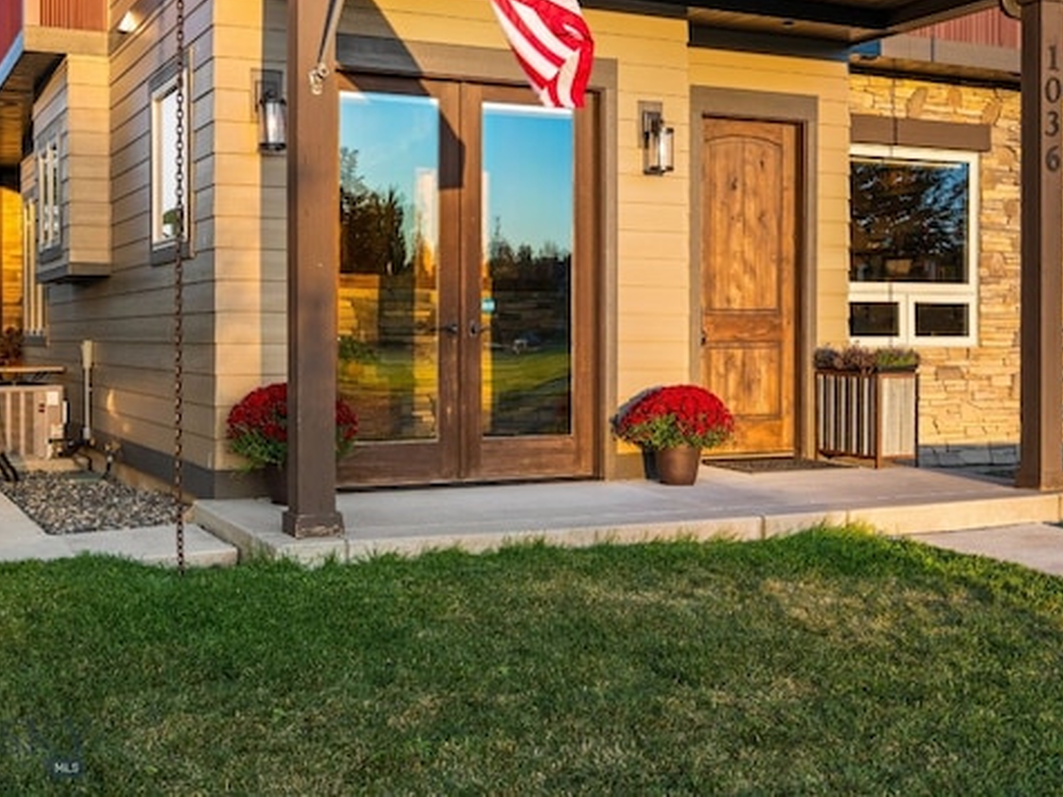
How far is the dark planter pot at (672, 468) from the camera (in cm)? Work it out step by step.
Endpoints: (644, 458), (701, 458)
Actual size ≈ 33.7 cm
Apparent size = 701 − 644 = 57 px
Focal length ≈ 1330 px
Distance from the camera = focal length × actual size / apparent size = 1330 × 33.7 / 57 = 786.3 cm
